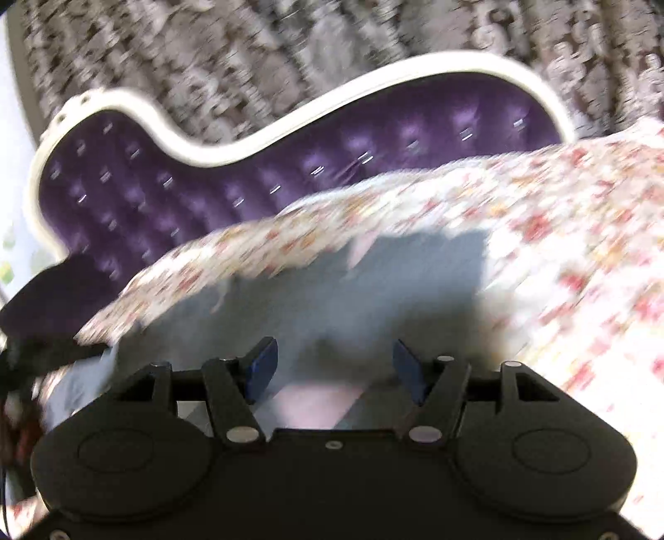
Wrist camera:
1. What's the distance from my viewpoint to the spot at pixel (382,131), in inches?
About 18.7 in.
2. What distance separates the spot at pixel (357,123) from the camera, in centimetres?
About 48.2 cm.
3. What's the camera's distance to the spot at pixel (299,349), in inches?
About 9.4 in.
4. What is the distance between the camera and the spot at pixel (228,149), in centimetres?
About 58.8 cm.
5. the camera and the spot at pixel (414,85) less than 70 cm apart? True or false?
True.
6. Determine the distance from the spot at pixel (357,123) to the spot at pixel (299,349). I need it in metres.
About 0.402 m.
